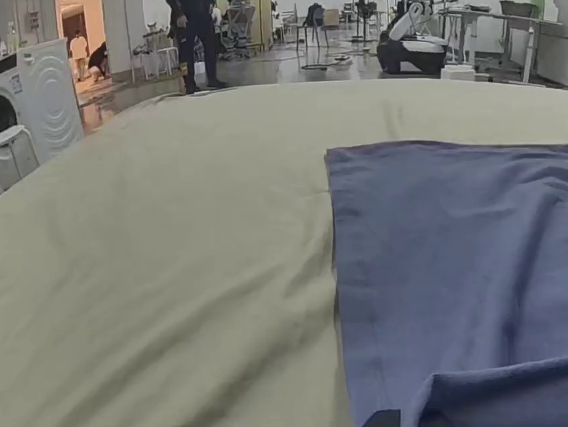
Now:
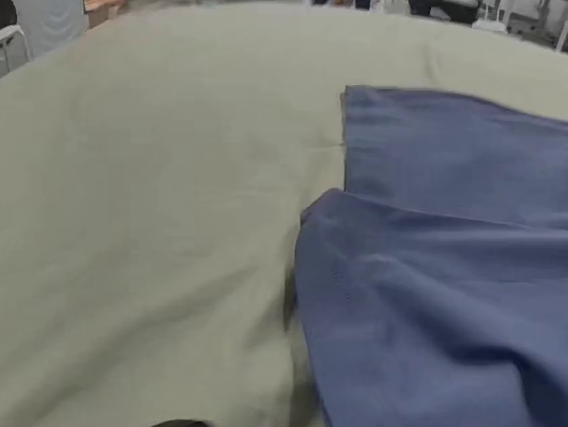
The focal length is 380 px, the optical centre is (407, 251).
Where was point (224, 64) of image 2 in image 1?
[232, 146]
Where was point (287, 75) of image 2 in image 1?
[282, 149]
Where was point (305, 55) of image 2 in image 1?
[293, 130]
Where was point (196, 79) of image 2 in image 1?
[214, 160]
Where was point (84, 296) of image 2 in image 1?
[177, 293]
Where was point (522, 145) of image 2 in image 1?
[461, 169]
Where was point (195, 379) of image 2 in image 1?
[257, 319]
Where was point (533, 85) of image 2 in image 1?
[479, 121]
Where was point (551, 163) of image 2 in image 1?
[482, 178]
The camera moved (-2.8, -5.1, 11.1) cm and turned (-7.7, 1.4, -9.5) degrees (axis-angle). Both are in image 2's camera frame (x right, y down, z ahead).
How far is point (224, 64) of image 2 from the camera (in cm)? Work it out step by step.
In image 1: (232, 146)
Lens distortion: too large to triangulate
Depth: about 37.3 cm
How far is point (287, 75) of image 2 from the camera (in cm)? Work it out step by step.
In image 1: (282, 149)
Lens distortion: too large to triangulate
Depth: about 36.1 cm
